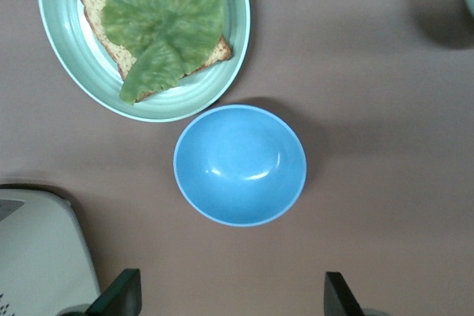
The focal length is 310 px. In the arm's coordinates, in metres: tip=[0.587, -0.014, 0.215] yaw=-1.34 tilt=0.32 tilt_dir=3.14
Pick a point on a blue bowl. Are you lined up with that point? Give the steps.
Blue bowl: at (240, 158)
Spot straight below the gripper: (256, 155)
Offset right in the picture ~ -0.019 m
Offset up in the picture ~ -0.005 m
Picture right, in the arm's axes = (cos(yaw), sin(yaw)) = (cos(-1.34), sin(-1.34)) = (0.229, -0.973)
Picture up, in the arm's axes = (-sin(yaw), cos(yaw)) = (0.973, 0.229)
Move = offset right * picture right + offset up * picture up = -0.019 * (0.229, -0.973) + (-0.005) * (0.973, 0.229) = (-0.009, 0.017) m
Target = tip + move = (0.587, -0.014) + (-0.009, 0.017) = (0.578, 0.003) m
Distance to move = sqrt((-0.009)**2 + 0.017**2) = 0.019 m
Lined up (within 0.02 m)? 0.019 < 0.02, so yes
